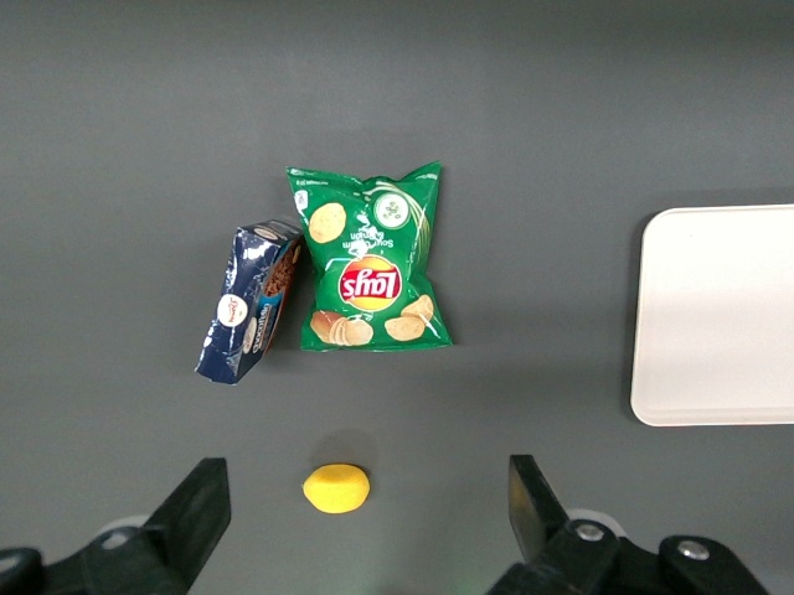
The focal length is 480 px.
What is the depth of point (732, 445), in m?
0.60
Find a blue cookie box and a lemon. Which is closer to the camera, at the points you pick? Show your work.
Blue cookie box: at (252, 316), depth: about 45.2 cm
Lemon: at (338, 490), depth: about 57.2 cm
Comparison: 45.2 < 57.2
Closer to the camera: blue cookie box
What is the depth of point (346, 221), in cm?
48.0
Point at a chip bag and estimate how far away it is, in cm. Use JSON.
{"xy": [371, 259], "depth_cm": 48.8}
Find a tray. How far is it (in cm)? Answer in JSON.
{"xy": [720, 316], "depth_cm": 55.3}
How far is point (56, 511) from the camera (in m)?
0.62
